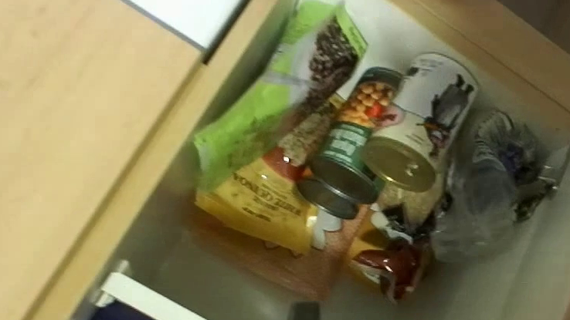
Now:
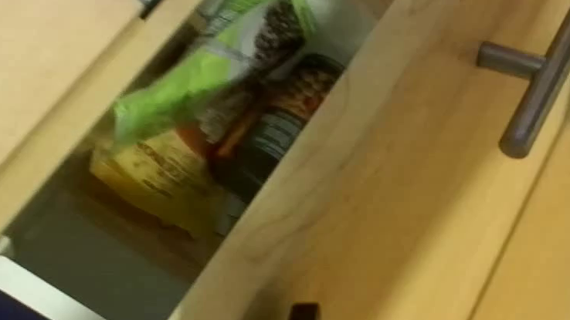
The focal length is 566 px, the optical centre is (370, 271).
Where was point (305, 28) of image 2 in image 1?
[356, 45]
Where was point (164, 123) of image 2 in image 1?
[245, 152]
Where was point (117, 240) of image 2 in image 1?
[231, 265]
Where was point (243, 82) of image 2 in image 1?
[306, 104]
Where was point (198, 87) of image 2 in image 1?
[263, 114]
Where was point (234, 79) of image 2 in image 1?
[296, 102]
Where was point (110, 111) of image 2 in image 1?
[190, 147]
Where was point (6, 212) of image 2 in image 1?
[113, 236]
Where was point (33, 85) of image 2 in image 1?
[121, 133]
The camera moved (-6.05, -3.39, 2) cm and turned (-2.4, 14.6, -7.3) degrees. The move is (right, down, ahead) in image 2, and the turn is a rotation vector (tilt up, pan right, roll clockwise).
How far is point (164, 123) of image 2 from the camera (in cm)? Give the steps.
Same point in image 1: (245, 152)
Lens distortion: small
Without the rotation = (245, 152) rotated by (2.4, -14.6, 7.3) degrees = (99, 88)
Disparity in x = 99 - 164 = -65 px
Pixels from centre = 99 - 370 = -271 px
Depth = (focal length · move right - pixels from centre · move ahead) / disparity = (566 · (-6.05) - (-271) · 2) / (-65) = (-3424.3 - (-542)) / (-65) = -2882.3 / (-65) = 44.3 cm
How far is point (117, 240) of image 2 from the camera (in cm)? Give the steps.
Same point in image 1: (231, 265)
Lens distortion: small
Without the rotation = (231, 265) rotated by (2.4, -14.6, 7.3) degrees = (68, 210)
Disparity in x = 68 - 117 = -49 px
Pixels from centre = 68 - 370 = -302 px
Depth = (focal length · move right - pixels from centre · move ahead) / disparity = (566 · (-6.05) - (-302) · 2) / (-49) = (-3424.3 - (-604)) / (-49) = -2820.3 / (-49) = 57.6 cm
